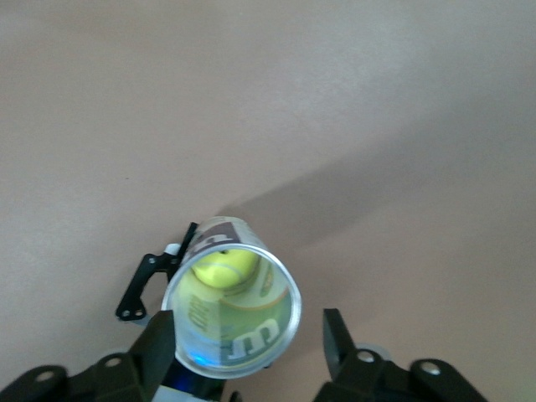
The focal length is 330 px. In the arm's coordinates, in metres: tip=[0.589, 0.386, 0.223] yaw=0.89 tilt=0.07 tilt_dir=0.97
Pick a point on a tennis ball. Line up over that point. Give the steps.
Tennis ball: pixel (224, 268)
Where the gripper would land: (245, 232)
Gap right in the image ~ -0.021 m
Gap up in the image ~ -0.018 m
Image right, in the arm's axes = (cos(yaw), sin(yaw)) = (cos(0.89), sin(0.89)) = (0.629, 0.777)
Image up, in the arm's axes = (-sin(yaw), cos(yaw)) = (-0.777, 0.629)
Move = gap right * image right + gap up * image up = -0.021 * (0.629, 0.777) + (-0.018) * (-0.777, 0.629) = (0.001, -0.028) m
Goal = tip + move = (0.589, 0.386) + (0.001, -0.028) = (0.590, 0.358) m
Length of the move = sqrt(0.001**2 + (-0.028)**2) = 0.028 m
Lined up before moving (within 0.02 m)? 0.028 >= 0.02, so no
